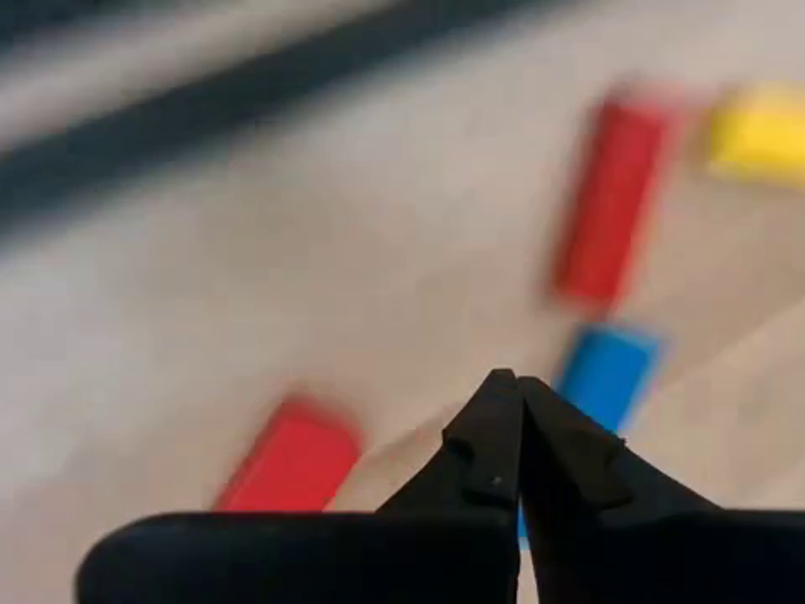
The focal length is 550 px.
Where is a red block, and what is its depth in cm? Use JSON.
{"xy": [292, 472], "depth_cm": 17.1}
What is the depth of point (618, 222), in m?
0.188
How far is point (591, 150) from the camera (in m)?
0.189
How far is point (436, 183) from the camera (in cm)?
17.4
